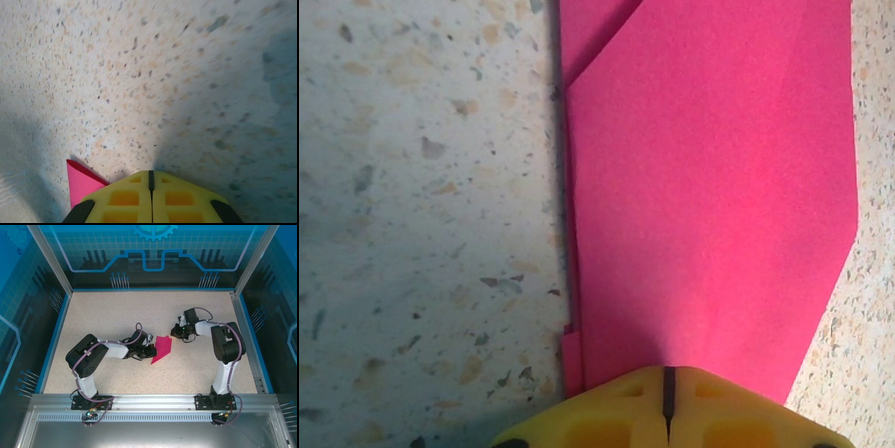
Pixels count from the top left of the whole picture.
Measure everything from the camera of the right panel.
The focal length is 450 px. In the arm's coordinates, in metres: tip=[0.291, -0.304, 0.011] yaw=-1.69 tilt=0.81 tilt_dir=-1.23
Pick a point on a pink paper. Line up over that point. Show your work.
Pink paper: at (710, 179)
Where the gripper would land: (656, 384)
Gap right in the picture: about 0.012 m
Gap up in the picture: about 0.043 m
Picture right, in the arm's axes = (cos(yaw), sin(yaw)) = (cos(-1.69), sin(-1.69)) = (-0.119, -0.993)
Picture up, in the arm's axes = (-sin(yaw), cos(yaw)) = (0.993, -0.119)
Move = gap right * picture right + gap up * picture up = 0.012 * (-0.119, -0.993) + 0.043 * (0.993, -0.119) = (0.041, -0.017) m
Target = tip + move = (0.291, -0.304) + (0.041, -0.017) = (0.332, -0.321) m
Length of the move = sqrt(0.041^2 + (-0.017)^2) = 0.044 m
Lined up to begin with (within 0.02 m)? 0.044 >= 0.02, so no
